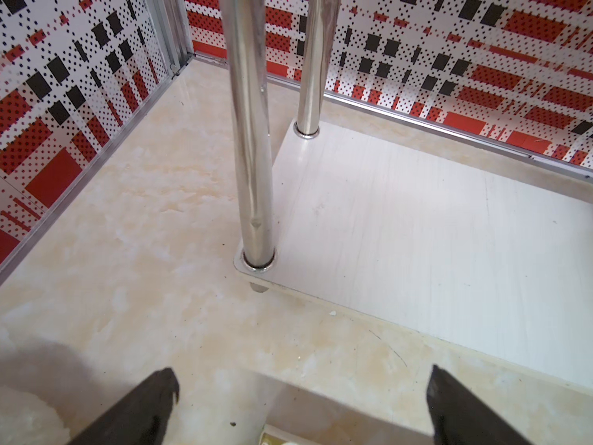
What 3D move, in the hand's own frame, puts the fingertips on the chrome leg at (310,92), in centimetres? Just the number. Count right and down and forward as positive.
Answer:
(1.3, -8.6, 23.1)
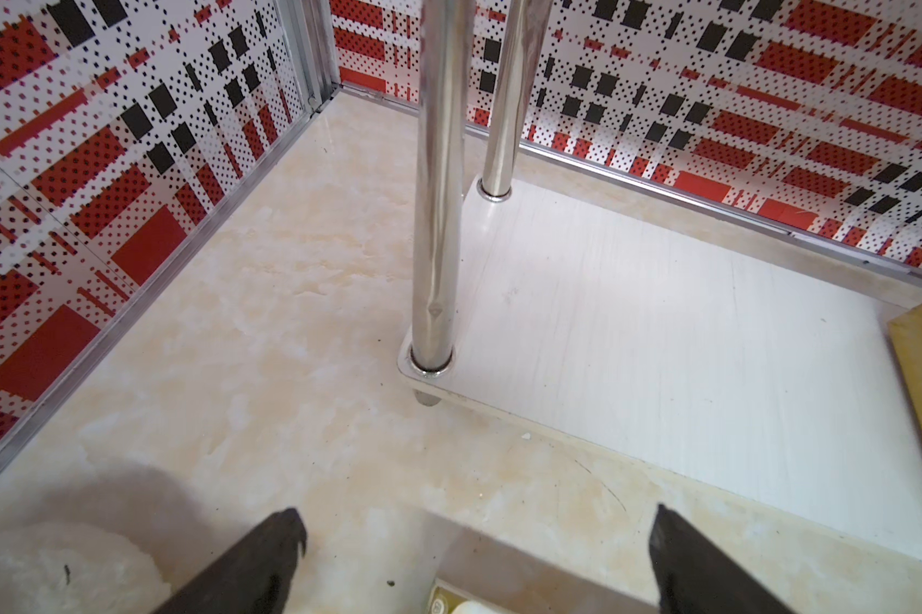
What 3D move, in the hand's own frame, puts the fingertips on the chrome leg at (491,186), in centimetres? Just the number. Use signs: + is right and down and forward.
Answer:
(1.8, -4.4, 26.1)
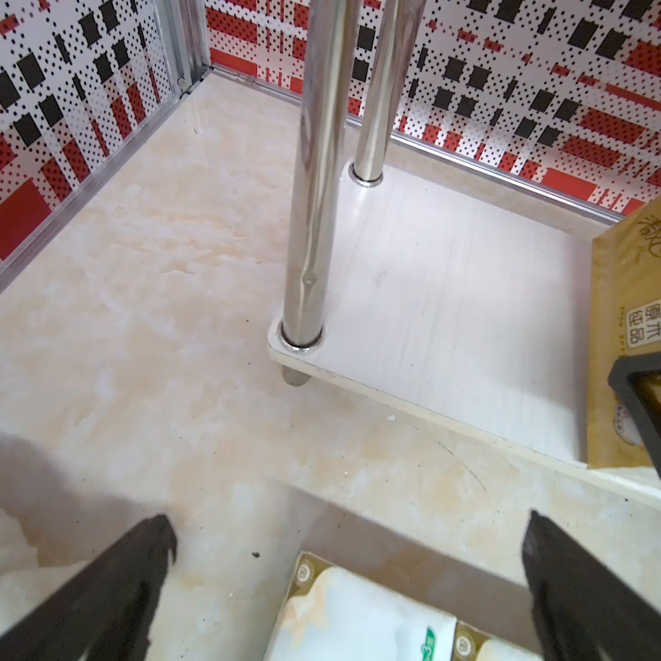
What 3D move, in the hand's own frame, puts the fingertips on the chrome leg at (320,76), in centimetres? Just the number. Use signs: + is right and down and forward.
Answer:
(-0.6, -9.9, 6.0)
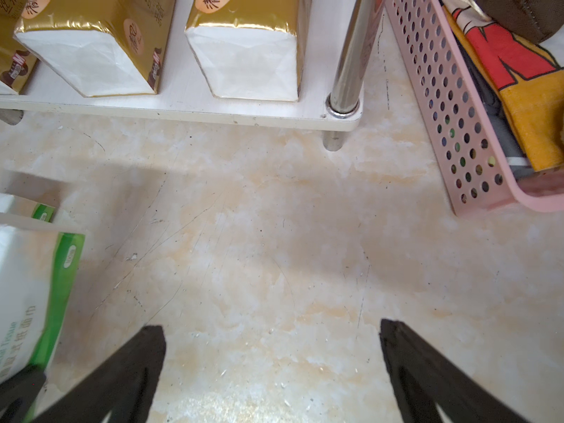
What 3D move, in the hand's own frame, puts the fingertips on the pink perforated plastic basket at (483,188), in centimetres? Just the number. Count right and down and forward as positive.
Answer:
(18.5, -1.0, 13.1)
